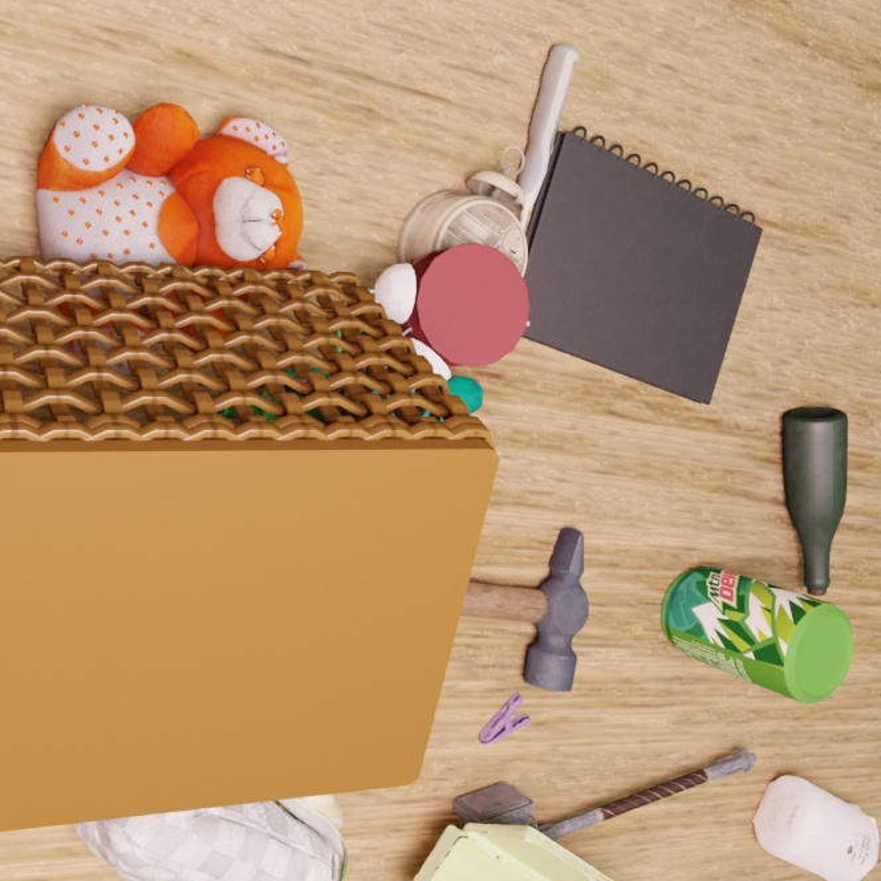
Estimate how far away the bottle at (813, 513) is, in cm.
111.4
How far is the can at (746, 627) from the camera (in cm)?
102.6
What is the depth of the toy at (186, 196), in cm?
75.8
